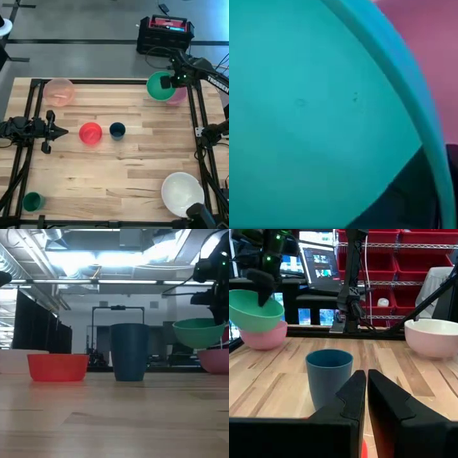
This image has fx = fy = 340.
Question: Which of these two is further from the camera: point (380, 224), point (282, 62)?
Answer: point (282, 62)

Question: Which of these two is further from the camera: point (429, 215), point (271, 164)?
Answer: point (271, 164)

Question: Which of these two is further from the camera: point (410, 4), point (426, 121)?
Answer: point (410, 4)

